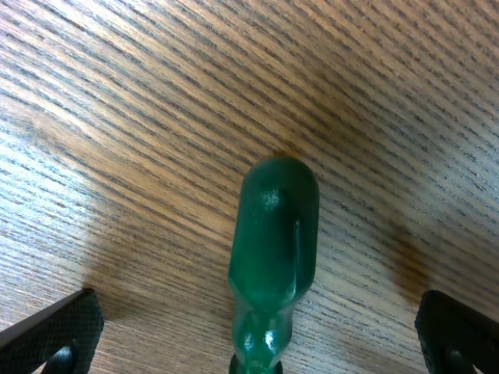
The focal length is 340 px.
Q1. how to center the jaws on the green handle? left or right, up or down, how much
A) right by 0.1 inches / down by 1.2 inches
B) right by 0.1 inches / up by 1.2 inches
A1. B)

